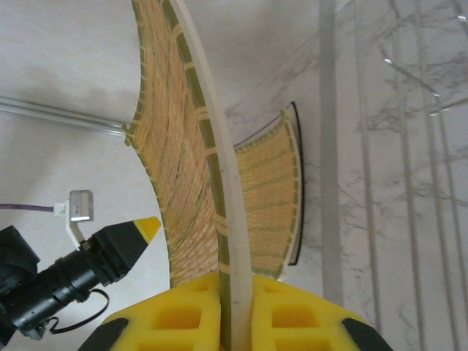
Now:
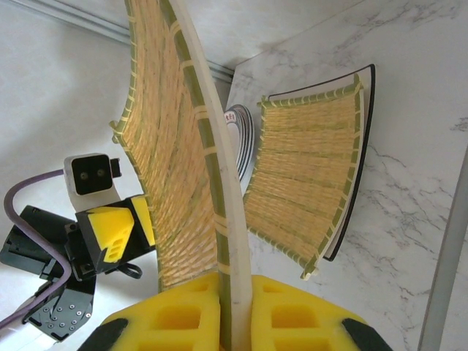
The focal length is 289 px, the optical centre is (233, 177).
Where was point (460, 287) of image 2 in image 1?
[389, 248]
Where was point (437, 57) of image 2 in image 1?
[334, 86]
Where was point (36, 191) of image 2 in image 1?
hidden
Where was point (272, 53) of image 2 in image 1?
[229, 117]
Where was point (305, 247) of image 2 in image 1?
[274, 261]
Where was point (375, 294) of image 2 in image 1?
[337, 284]
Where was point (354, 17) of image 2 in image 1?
[279, 75]
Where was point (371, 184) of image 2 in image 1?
[315, 192]
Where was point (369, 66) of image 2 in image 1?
[291, 104]
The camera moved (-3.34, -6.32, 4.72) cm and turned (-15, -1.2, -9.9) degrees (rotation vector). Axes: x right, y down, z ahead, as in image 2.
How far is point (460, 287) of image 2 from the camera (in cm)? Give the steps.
Same point in image 1: (389, 248)
Lens distortion: small
With the camera's turn undone = (389, 248) rotated by (15, 1.2, 9.9) degrees = (383, 197)
Shift in y = 197 − 287 = -90 px
Pixels from centre = 197 − 177 = 20 px
Depth = (focal length × move down − pixels from centre × move ahead) ÷ shift = (289 × (-6.32) − 20 × 4.72) ÷ (-90) = (-1826.48 − 94.4) ÷ (-90) = -1920.88 ÷ (-90) = 21.3 cm
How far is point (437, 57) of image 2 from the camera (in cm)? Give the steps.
Same point in image 1: (334, 86)
Lens distortion: small
With the camera's turn undone = (334, 86) rotated by (15, 1.2, 9.9) degrees = (377, 15)
Shift in x = 377 − 437 = -60 px
Pixels from centre = 377 − 233 = 144 px
Depth = (focal length × move right − pixels from centre × move ahead) ÷ shift = (289 × (-3.34) − 144 × 4.72) ÷ (-60) = (-965.26 − 679.68) ÷ (-60) = -1644.94 ÷ (-60) = 27.4 cm
